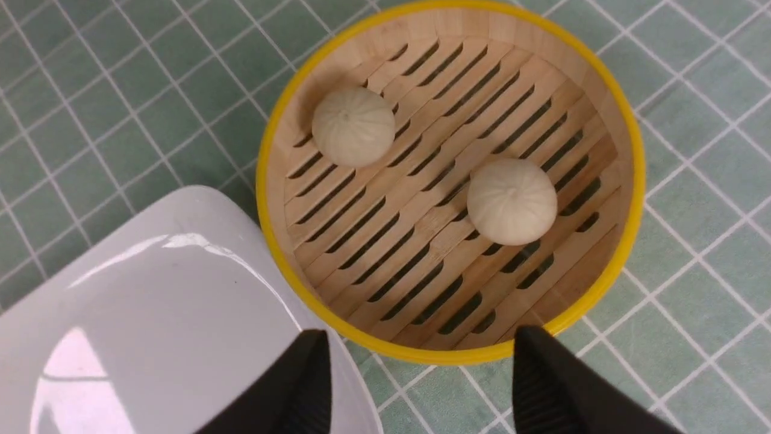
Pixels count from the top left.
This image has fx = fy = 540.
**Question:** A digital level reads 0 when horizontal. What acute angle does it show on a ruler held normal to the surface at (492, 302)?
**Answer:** 78°

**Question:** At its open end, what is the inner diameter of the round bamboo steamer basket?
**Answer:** 220 mm

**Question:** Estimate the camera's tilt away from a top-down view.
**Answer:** 21°

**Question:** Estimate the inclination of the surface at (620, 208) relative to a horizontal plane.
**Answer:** 59°

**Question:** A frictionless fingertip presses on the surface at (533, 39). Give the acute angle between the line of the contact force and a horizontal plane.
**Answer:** 11°

